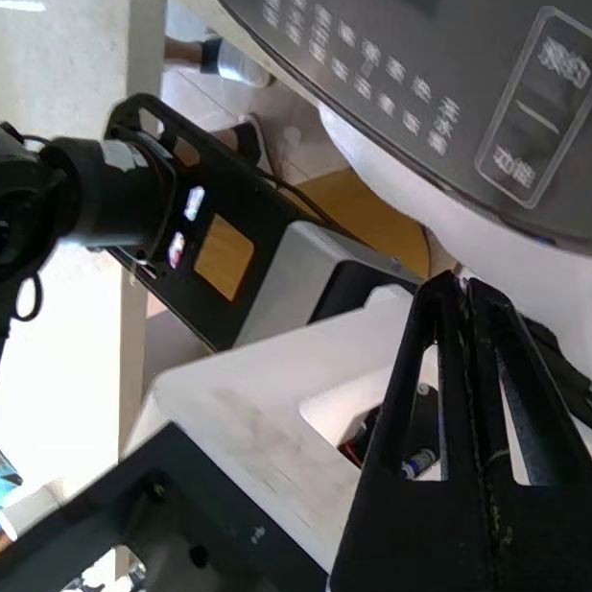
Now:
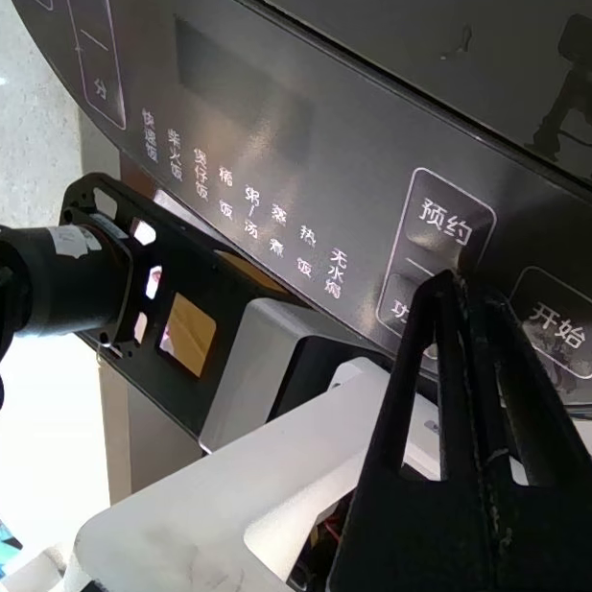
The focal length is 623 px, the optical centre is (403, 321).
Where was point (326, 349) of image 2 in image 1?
[362, 273]
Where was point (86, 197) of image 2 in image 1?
[132, 116]
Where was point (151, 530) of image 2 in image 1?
[218, 390]
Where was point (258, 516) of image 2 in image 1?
[309, 396]
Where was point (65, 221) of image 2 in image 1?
[111, 137]
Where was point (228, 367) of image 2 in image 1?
[263, 288]
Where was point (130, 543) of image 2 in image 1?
[201, 397]
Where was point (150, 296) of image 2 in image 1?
[189, 216]
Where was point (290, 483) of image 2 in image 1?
[337, 375]
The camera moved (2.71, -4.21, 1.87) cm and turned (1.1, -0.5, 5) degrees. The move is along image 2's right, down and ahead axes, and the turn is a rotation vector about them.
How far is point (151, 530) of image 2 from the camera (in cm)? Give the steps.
Same point in image 1: (218, 390)
Lens distortion: small
With the camera's turn undone = (218, 390) rotated by (-1.1, 0.5, -5) degrees = (231, 418)
Shift in y = 418 − 530 = -112 px
Pixels from centre = 418 − 321 = 97 px
Depth = (focal length × move down − pixels from centre × move ahead) ÷ shift = (623 × (-4.21) − 97 × 1.87) ÷ (-112) = (-2622.83 − 181.39) ÷ (-112) = -2804.22 ÷ (-112) = 25.0 cm
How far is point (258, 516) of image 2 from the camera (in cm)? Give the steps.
Same point in image 1: (309, 396)
Lens distortion: small
With the camera's turn undone = (309, 396) rotated by (-1.1, 0.5, -5) degrees = (322, 416)
Shift in y = 416 − 516 = -100 px
Pixels from centre = 416 − 321 = 95 px
Depth = (focal length × move down − pixels from centre × move ahead) ÷ shift = (623 × (-4.21) − 95 × 1.87) ÷ (-100) = (-2622.83 − 177.65) ÷ (-100) = -2800.48 ÷ (-100) = 28.0 cm
